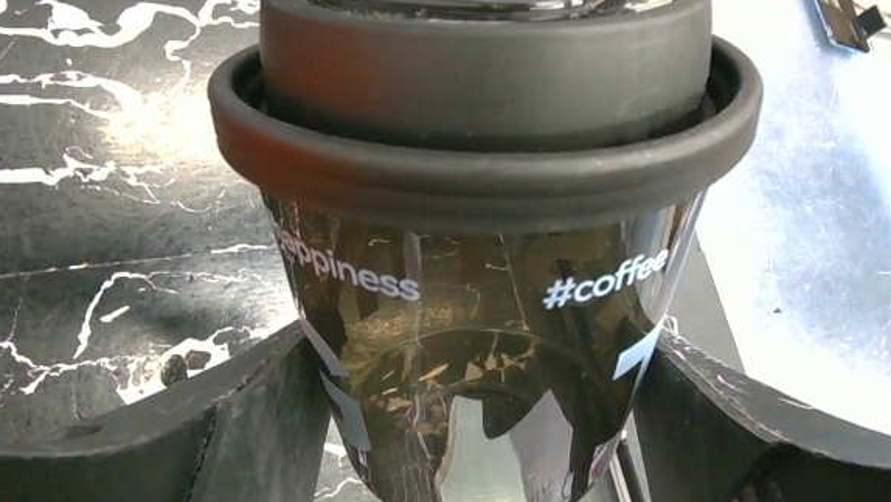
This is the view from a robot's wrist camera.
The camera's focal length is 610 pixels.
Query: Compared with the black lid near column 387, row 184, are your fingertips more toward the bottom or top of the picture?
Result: bottom
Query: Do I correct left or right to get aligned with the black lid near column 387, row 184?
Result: left
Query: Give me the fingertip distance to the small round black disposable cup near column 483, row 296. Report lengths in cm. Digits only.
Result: 6.5
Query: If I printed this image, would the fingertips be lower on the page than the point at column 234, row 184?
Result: yes
